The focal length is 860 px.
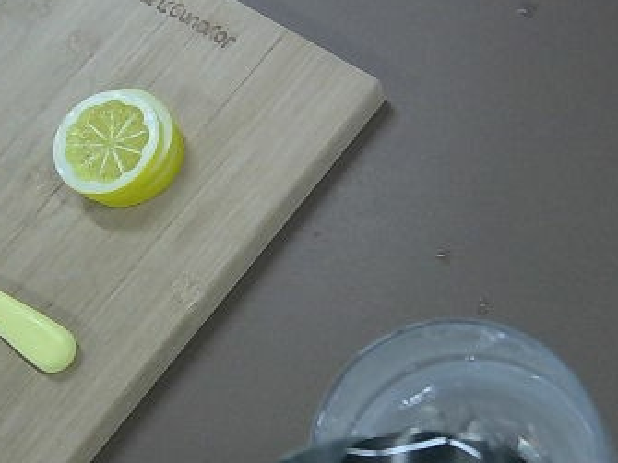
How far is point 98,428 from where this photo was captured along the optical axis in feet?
1.308

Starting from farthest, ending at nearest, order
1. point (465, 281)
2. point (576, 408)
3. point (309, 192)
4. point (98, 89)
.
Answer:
point (98, 89)
point (309, 192)
point (465, 281)
point (576, 408)

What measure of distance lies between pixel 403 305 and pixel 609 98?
14.3 cm

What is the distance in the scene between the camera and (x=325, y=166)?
17.11 inches

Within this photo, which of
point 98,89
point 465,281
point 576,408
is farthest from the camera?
point 98,89

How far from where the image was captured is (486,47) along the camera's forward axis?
0.447 m

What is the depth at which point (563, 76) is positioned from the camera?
42.9 centimetres

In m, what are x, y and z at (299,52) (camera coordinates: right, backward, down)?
(-0.005, -0.455, -0.093)

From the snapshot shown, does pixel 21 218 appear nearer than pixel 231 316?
No

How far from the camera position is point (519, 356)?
0.624ft

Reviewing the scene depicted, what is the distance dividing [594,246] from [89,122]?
0.839 ft

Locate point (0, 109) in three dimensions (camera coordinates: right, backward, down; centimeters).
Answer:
(-17.2, -48.9, -6.7)

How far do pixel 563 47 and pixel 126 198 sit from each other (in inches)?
9.13

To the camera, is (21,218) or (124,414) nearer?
(124,414)

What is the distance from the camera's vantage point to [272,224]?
1.394ft

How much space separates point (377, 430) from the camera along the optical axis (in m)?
0.192

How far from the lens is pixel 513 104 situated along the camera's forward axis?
43.0 cm

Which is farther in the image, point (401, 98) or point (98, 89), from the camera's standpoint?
point (98, 89)

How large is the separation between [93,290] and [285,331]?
98mm

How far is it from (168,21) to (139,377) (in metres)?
0.202

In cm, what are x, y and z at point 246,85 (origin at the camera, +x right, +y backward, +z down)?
(-3.2, -45.4, -7.6)

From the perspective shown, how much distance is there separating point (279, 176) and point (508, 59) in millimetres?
131

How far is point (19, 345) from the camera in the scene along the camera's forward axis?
1.367ft
